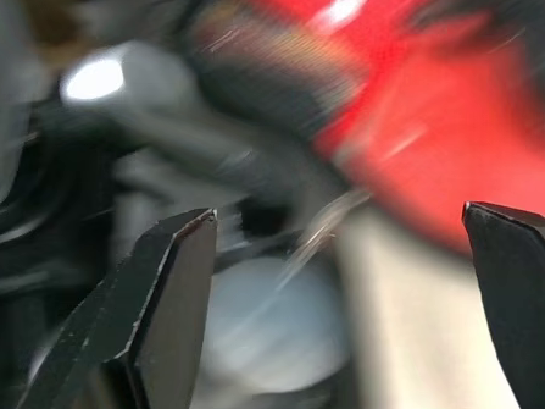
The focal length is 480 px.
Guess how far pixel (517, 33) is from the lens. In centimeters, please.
~22.4 centimeters
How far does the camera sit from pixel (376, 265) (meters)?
~0.237 meters
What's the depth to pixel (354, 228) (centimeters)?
~24.9 centimeters
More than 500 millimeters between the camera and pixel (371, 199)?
no
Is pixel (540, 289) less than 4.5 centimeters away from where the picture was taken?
no
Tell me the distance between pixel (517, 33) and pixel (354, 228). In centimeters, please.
~12.5 centimeters
